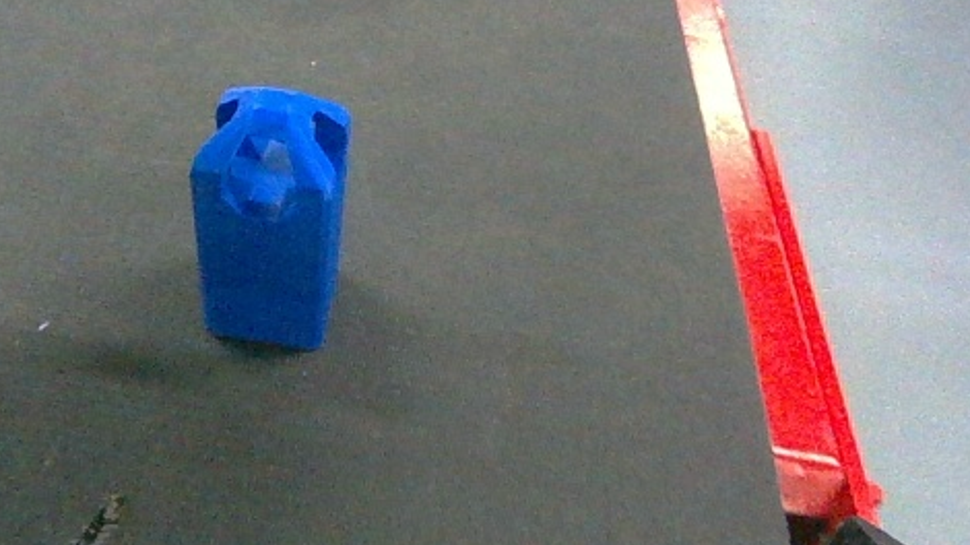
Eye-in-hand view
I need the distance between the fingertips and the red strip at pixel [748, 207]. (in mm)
374 millimeters

